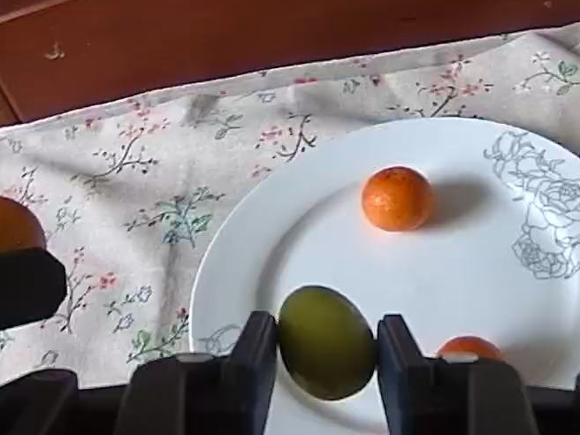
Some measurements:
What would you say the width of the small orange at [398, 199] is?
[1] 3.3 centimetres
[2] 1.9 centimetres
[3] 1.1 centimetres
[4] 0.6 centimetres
[1] 3.3 centimetres
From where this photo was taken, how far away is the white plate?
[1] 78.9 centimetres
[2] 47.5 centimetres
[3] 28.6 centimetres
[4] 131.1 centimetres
[3] 28.6 centimetres
